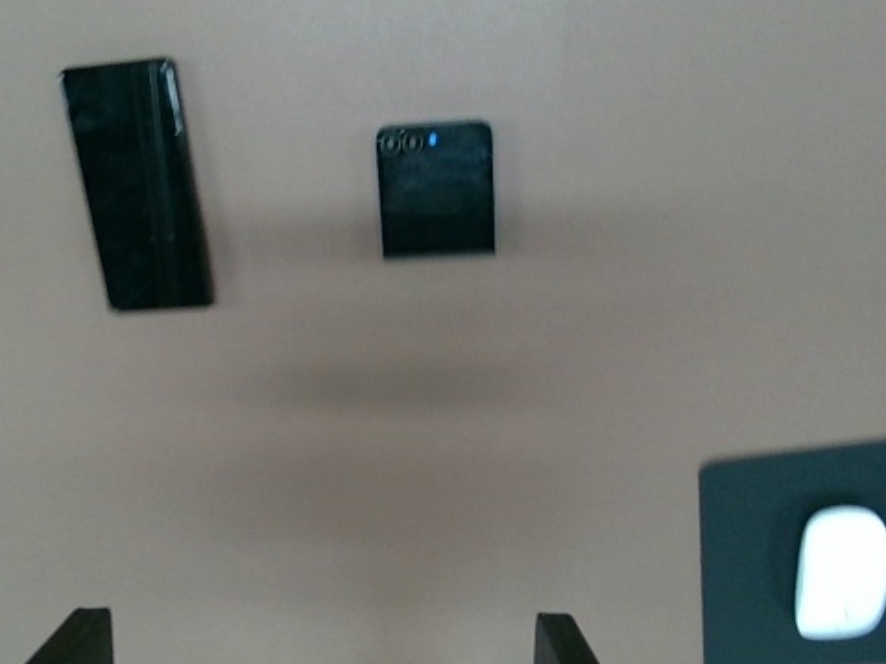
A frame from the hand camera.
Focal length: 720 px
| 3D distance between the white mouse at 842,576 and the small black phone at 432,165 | 41.2cm |
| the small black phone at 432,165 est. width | 7.0cm |
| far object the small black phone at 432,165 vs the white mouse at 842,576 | The white mouse |
